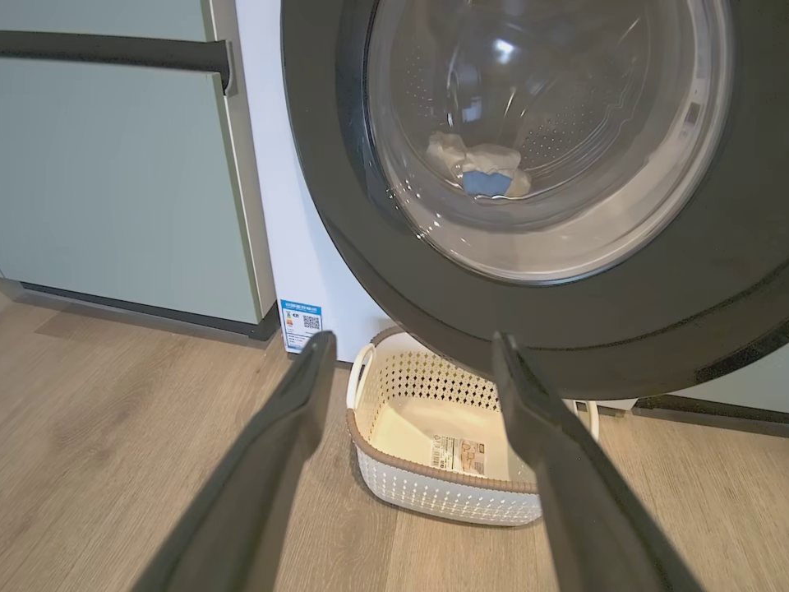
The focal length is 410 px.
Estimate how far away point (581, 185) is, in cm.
46.1
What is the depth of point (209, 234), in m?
0.580
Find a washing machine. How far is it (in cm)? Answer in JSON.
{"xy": [506, 134], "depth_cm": 46.0}
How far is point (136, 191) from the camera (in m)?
0.555
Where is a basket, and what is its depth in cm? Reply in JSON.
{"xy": [412, 471], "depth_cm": 42.7}
